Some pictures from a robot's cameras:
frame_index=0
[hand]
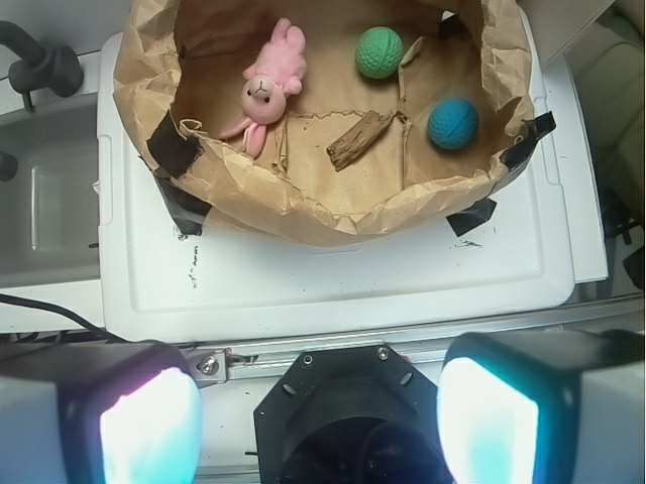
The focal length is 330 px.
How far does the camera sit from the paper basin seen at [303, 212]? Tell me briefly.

158 millimetres, roughly.

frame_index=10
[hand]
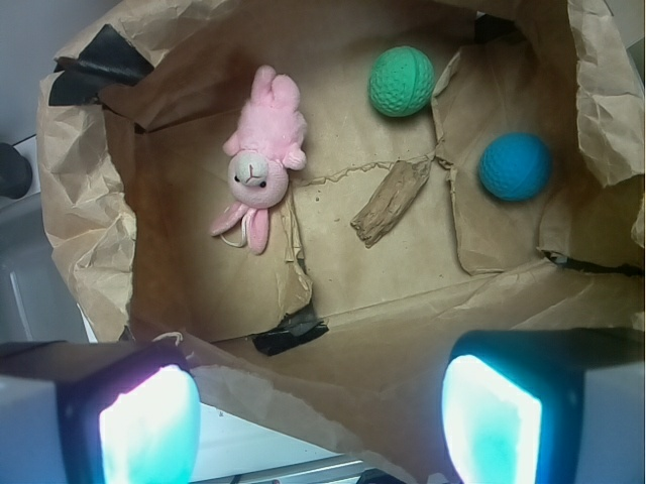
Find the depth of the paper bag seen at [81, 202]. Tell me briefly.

Roughly 127 millimetres from the viewpoint.

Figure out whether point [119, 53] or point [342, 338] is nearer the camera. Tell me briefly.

The closer one is point [119, 53].

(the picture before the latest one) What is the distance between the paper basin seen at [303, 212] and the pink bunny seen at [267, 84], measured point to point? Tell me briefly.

Approximately 149 millimetres.

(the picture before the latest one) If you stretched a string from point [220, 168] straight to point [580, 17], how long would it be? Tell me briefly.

Roughly 295 millimetres in a straight line.

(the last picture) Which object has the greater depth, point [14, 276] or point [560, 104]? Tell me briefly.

Point [14, 276] is more distant.

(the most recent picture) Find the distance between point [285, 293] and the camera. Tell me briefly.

Depth: 209 millimetres.

